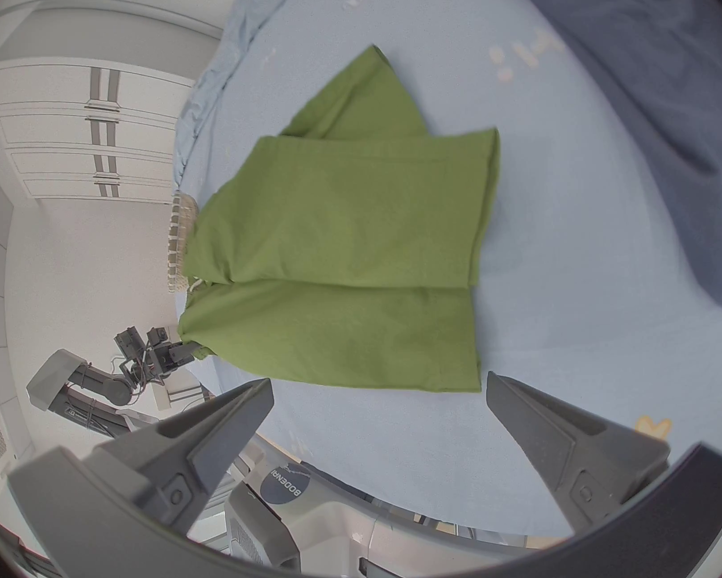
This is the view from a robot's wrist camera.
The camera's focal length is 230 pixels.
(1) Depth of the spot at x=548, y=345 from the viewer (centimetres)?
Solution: 9.6 centimetres or so.
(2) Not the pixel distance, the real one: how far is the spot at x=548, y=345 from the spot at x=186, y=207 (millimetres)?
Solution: Around 648 millimetres, point to point.
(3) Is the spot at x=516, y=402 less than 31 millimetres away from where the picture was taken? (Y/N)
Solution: N.
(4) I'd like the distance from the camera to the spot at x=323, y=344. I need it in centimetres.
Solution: About 17.8 centimetres from the camera.
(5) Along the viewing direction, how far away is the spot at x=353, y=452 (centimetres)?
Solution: 20.3 centimetres.
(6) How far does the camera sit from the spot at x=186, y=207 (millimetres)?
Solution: Estimated at 445 millimetres.
